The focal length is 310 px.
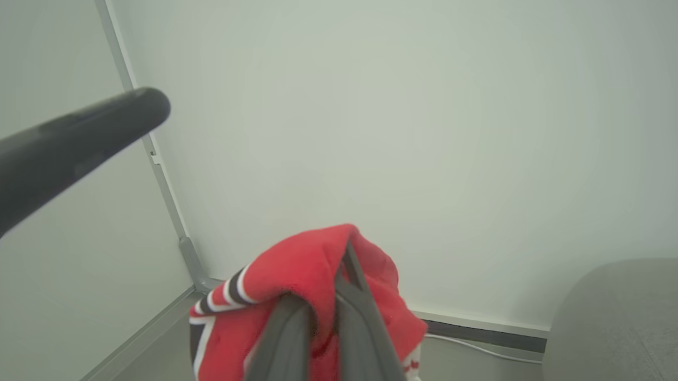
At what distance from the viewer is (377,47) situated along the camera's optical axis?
58.0cm

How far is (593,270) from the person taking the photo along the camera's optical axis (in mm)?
472

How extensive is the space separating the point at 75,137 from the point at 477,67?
0.581 meters

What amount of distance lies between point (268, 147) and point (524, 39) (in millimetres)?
528

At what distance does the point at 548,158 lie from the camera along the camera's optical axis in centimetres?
55.4

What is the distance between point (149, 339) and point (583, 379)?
987 millimetres

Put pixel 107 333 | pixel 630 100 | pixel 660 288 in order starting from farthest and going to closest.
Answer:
pixel 107 333, pixel 630 100, pixel 660 288

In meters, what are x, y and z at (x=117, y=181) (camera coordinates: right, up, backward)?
(-0.559, 0.024, -0.739)

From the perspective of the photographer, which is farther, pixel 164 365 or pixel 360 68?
pixel 164 365

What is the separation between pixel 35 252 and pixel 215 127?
0.466m

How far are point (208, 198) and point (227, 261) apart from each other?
8.63 inches

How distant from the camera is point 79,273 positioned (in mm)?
645

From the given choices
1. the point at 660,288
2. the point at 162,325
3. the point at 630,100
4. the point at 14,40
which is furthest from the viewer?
the point at 162,325

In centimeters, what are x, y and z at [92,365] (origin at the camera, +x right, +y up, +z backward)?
(-59.9, -42.4, -66.1)

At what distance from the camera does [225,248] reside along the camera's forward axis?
0.924 metres

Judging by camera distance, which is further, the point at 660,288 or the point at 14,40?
the point at 14,40

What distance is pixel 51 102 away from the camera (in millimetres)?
614

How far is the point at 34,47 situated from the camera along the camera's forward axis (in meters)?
0.589

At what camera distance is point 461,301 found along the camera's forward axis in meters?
0.724

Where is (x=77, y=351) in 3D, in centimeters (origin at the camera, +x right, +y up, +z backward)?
(-60.8, -37.1, -63.1)

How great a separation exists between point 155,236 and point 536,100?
944mm

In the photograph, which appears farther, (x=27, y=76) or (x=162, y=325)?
(x=162, y=325)

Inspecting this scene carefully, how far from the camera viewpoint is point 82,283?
65.1cm
